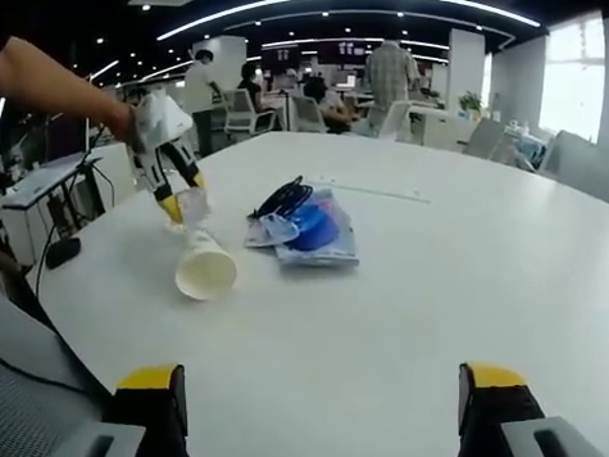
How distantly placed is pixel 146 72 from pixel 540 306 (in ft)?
23.298

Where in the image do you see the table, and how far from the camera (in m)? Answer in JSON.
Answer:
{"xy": [483, 283], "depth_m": 0.313}

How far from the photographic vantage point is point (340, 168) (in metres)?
0.727

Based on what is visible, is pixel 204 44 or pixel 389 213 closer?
pixel 389 213

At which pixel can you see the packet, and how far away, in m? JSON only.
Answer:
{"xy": [314, 232], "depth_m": 0.394}

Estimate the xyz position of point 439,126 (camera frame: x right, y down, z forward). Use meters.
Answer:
(1.495, -1.190, 2.651)

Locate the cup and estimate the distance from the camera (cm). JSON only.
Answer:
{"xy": [207, 267], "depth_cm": 30.9}

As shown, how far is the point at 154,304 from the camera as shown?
0.305 metres

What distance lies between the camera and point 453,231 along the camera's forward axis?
43.2cm

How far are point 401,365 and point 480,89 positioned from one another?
18.904 feet

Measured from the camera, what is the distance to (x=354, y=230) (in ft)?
1.455

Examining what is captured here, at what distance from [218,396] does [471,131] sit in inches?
131.62

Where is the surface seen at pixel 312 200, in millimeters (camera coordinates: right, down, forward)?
(13, -49, 476)

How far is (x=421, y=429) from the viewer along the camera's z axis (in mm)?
163

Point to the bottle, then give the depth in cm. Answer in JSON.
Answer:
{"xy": [191, 207], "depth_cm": 41.0}

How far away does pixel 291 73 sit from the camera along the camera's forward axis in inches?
126.89

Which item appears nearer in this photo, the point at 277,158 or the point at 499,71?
the point at 277,158

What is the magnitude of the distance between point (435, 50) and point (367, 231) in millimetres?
5922

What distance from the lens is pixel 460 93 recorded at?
412.6cm

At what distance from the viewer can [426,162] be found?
799 millimetres

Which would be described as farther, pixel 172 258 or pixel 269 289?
pixel 172 258
